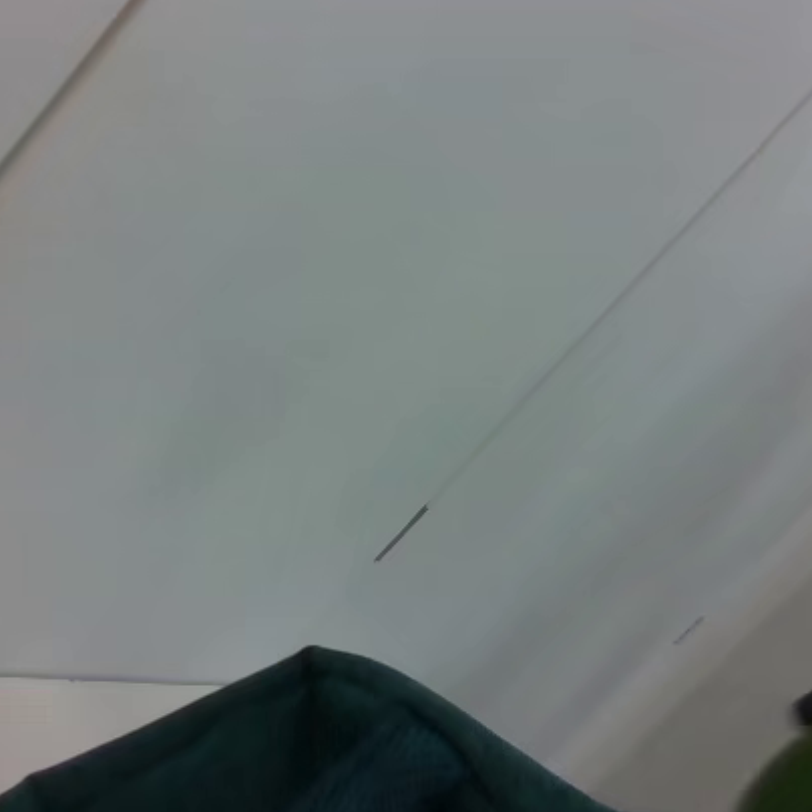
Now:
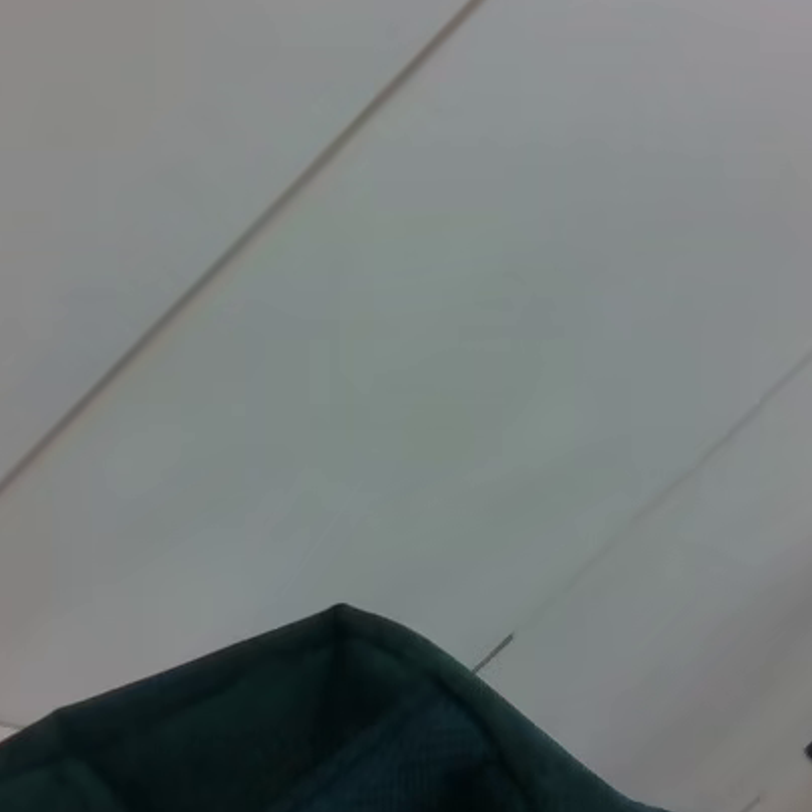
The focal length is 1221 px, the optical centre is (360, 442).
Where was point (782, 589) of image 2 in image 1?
[709, 426]
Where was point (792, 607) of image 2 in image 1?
[720, 442]
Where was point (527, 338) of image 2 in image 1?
[405, 200]
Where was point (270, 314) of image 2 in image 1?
[91, 202]
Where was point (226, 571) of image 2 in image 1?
[92, 484]
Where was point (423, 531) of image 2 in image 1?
[313, 417]
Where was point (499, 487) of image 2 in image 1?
[393, 361]
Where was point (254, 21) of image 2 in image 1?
out of view
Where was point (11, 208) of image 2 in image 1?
out of view
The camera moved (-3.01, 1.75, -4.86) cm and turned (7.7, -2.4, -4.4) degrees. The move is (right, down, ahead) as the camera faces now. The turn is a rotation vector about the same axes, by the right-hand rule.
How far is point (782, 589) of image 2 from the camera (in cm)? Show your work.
In image 1: (709, 426)
Lens distortion: small
With the camera's turn undone = (709, 426) rotated by (-7.7, 2.4, 4.4) degrees = (762, 621)
Parallax in y = 621 - 589 = 32 px
Pixels from centre = 621 - 442 = 179 px
Depth = (focal length * move down - pixels from centre * move ahead) / parallax = (1221 * 1.75 - 179 * (-4.86)) / 32 = (2136.75 - (-869.94)) / 32 = 3006.69 / 32 = 94.0 cm
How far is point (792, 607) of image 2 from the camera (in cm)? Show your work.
In image 1: (720, 442)
Lens distortion: small
With the camera's turn undone = (720, 442) rotated by (-7.7, 2.4, 4.4) degrees = (773, 639)
Parallax in y = 639 - 607 = 32 px
Pixels from centre = 639 - 442 = 197 px
Depth = (focal length * move down - pixels from centre * move ahead) / parallax = (1221 * 1.75 - 197 * (-4.86)) / 32 = (2136.75 - (-957.42)) / 32 = 3094.17 / 32 = 96.7 cm
